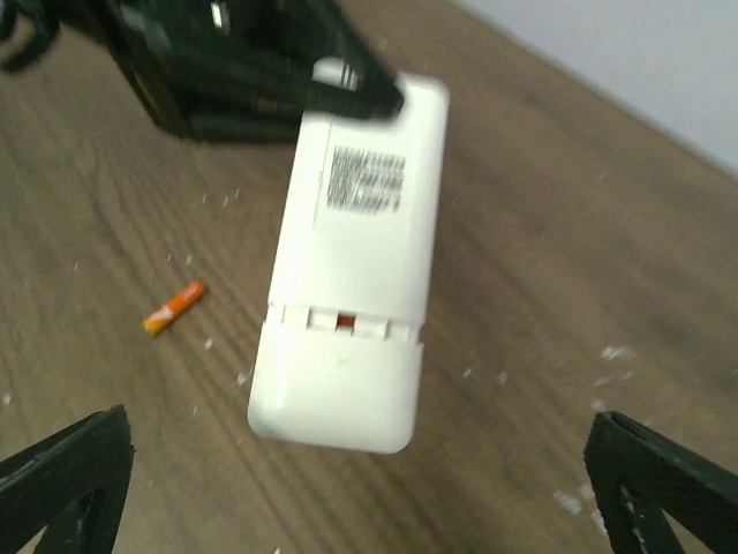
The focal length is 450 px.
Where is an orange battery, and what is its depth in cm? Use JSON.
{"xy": [196, 289], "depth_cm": 29.3}
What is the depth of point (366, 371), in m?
0.14
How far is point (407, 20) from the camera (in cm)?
56.6
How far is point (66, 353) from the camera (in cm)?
26.7
